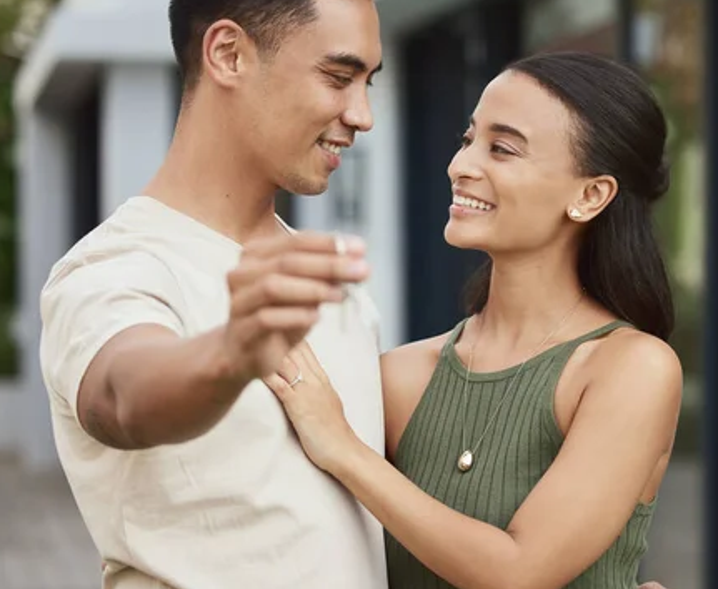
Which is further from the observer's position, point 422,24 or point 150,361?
point 422,24

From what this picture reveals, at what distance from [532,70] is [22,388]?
472 inches

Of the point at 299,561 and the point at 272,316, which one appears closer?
the point at 272,316

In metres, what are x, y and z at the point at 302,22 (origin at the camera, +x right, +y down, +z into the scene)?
(-0.07, -0.32, 2.14)

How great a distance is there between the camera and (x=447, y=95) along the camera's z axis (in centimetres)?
877

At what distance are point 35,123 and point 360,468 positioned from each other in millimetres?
11552

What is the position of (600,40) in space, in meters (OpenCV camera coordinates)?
(0.86, -0.91, 6.52)

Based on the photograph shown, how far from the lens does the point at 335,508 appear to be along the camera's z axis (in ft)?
6.91

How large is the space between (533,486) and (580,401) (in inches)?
4.7

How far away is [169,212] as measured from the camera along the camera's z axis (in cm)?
214

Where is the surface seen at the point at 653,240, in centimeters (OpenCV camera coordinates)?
(40, -7, 249)

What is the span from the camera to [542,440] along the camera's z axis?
2.31 meters

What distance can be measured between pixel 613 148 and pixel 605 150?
0.01 metres

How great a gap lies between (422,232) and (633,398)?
7066 millimetres

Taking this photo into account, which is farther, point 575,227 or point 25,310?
point 25,310

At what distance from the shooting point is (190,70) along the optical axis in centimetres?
223

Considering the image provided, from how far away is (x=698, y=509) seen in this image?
558 cm

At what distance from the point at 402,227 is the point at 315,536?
7.51 metres

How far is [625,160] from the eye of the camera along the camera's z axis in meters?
2.43

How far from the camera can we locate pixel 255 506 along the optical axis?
2.01 meters

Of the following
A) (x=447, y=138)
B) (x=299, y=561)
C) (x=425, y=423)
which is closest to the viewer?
(x=299, y=561)

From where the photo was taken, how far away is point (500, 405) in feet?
7.79

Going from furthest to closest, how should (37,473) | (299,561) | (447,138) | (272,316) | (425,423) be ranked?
(37,473) > (447,138) > (425,423) > (299,561) > (272,316)
